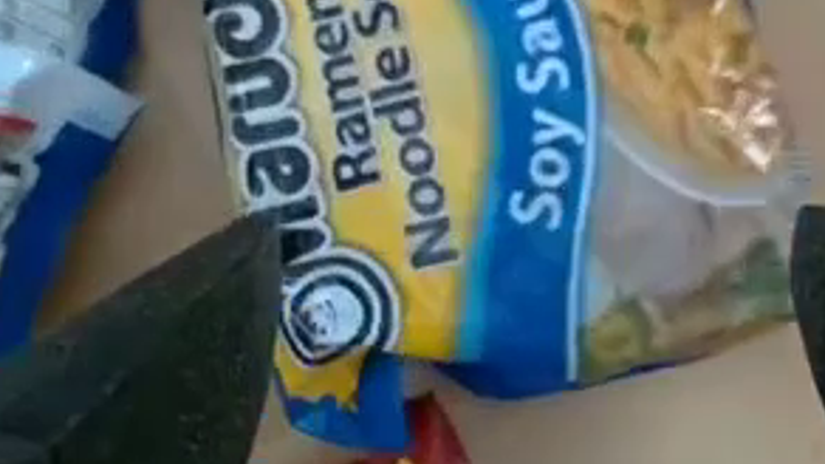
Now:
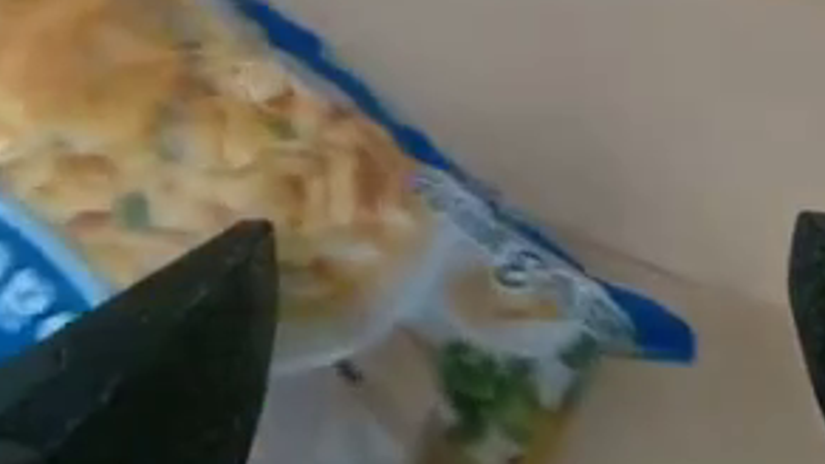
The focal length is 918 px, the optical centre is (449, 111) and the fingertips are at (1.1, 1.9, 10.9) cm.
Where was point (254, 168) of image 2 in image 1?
[715, 61]
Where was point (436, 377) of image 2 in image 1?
[744, 251]
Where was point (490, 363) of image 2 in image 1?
[773, 265]
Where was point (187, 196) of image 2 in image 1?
[671, 50]
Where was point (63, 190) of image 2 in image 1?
out of view
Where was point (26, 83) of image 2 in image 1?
out of view
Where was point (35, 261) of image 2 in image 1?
[562, 18]
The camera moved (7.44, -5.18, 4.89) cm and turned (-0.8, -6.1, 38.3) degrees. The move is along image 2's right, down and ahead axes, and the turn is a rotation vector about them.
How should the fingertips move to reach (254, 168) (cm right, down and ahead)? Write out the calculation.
Same point in image 1: (715, 61)
Lens distortion: small
Corrected for the turn = (715, 61) rotated by (0.8, 6.1, -38.3) degrees = (721, -145)
Disparity in x = 721 - 254 = 467 px
Pixels from centre = 721 - 449 = 272 px
Depth = (focal length * move right - pixels from centre * move ahead) / disparity = (918 * 7.44 - 272 * 4.89) / 467 = (6829.92 - 1330.08) / 467 = 5499.84 / 467 = 11.8 cm
Right of the camera = (x - centre x) * depth / focal length = (254 - 449) * 11.8 / 918 = -2.5 cm
Down from the camera = (y - centre y) * depth / focal length = (168 - 111) * 11.8 / 918 = 0.7 cm
Offset = (right, down, depth) - fingertips = (-2.5, 0.7, 11.8) - (1.1, 1.9, 10.9) = (-3.6, -1.2, 0.9) cm
If I closed now, would that point be between the fingertips? maybe
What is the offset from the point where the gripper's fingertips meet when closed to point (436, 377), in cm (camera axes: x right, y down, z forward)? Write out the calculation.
Same point in image 1: (744, 251)
Lens distortion: small
Corrected for the turn = (744, 251) rotated by (0.8, 6.1, -38.3) degrees = (870, -10)
Disparity in x = 870 - 436 = 434 px
Pixels from centre = 870 - 449 = 421 px
Depth = (focal length * move right - pixels from centre * move ahead) / disparity = (918 * 7.44 - 421 * 4.89) / 434 = (6829.92 - 2058.69) / 434 = 4771.23 / 434 = 11.0 cm
Right of the camera = (x - centre x) * depth / focal length = (436 - 449) * 11.0 / 918 = -0.2 cm
Down from the camera = (y - centre y) * depth / focal length = (377 - 111) * 11.0 / 918 = 3.2 cm
Offset = (right, down, depth) - fingertips = (-0.2, 3.2, 11.0) - (1.1, 1.9, 10.9) = (-1.3, 1.3, 0.1) cm
If I closed now, would that point be between the fingertips? maybe
